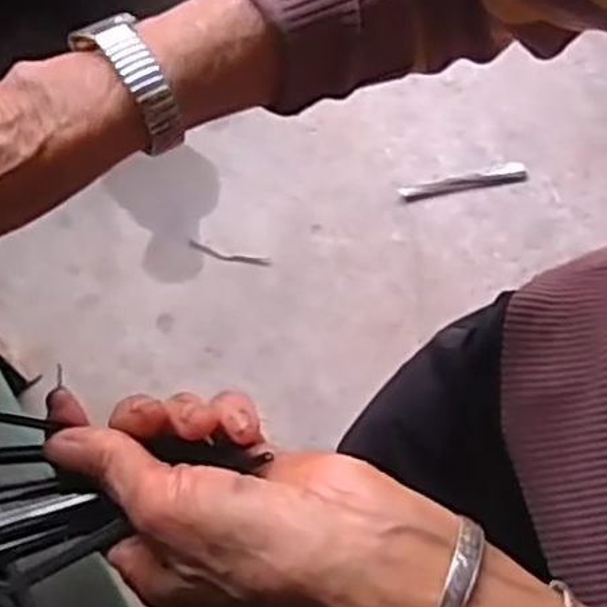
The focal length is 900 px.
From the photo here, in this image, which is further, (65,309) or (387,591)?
(65,309)

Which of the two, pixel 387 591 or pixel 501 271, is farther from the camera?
pixel 501 271

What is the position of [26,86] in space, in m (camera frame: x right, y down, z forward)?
(-0.105, -0.082, 0.339)

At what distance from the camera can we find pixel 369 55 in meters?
0.39

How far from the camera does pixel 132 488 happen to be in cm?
31.0

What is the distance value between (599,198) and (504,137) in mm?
147

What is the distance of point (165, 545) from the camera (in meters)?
0.30

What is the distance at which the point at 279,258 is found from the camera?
1137 mm

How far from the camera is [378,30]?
0.38 m

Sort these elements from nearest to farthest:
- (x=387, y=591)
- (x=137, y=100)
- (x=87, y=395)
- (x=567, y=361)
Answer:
(x=387, y=591) < (x=137, y=100) < (x=567, y=361) < (x=87, y=395)

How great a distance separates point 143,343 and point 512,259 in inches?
18.62

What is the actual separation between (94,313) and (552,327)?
0.75m

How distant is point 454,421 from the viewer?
1.511 feet

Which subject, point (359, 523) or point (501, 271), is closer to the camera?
point (359, 523)

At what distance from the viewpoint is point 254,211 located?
1146 millimetres

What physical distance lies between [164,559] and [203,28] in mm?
201

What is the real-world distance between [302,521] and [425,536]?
38mm

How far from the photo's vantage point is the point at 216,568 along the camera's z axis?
288mm

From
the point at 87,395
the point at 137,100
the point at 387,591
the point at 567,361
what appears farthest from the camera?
the point at 87,395

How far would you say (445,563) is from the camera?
28.2 cm

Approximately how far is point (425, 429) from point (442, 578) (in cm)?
19.1

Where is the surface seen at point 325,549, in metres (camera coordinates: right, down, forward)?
(0.007, 0.074, 0.276)

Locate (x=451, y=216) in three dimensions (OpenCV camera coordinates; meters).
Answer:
(0.194, -0.113, 1.172)
